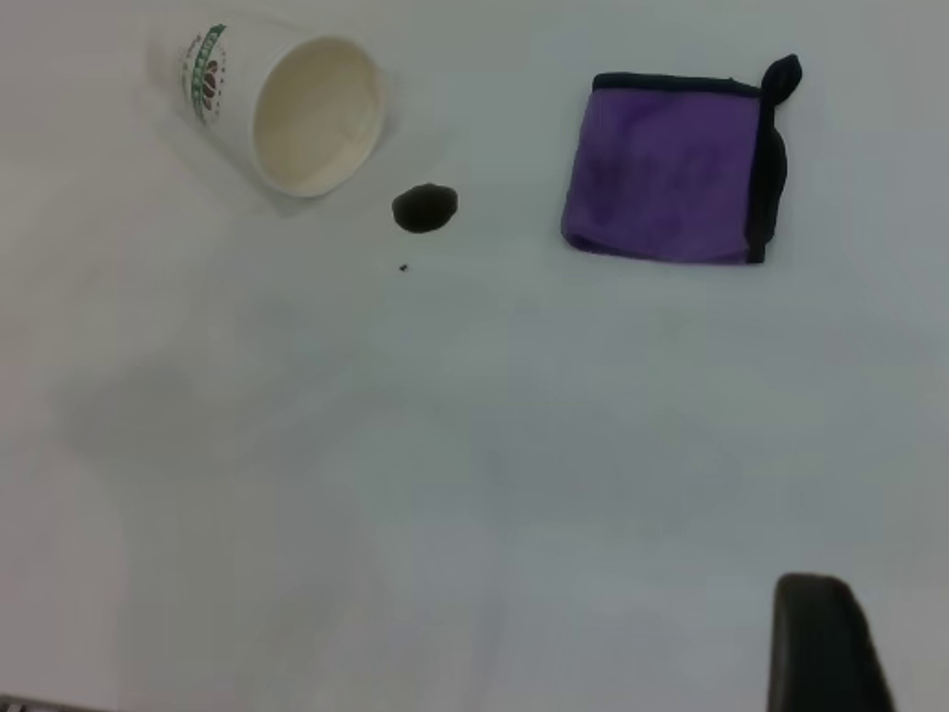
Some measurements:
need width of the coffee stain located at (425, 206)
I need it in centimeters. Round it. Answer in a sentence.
Measured across, the coffee stain located at (425, 206) comes to 4cm.
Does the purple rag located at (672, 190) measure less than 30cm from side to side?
Yes.
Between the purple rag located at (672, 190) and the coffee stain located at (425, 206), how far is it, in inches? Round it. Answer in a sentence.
The segment joining the coffee stain located at (425, 206) and the purple rag located at (672, 190) has a length of 5in.
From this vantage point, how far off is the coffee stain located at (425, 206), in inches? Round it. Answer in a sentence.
In this image, the depth of the coffee stain located at (425, 206) is roughly 24in.
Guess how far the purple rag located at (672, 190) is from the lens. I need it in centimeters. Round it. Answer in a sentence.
In this image, the depth of the purple rag located at (672, 190) is roughly 59cm.
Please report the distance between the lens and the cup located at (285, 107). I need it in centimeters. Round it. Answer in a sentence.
The cup located at (285, 107) has a depth from the camera of 60cm.
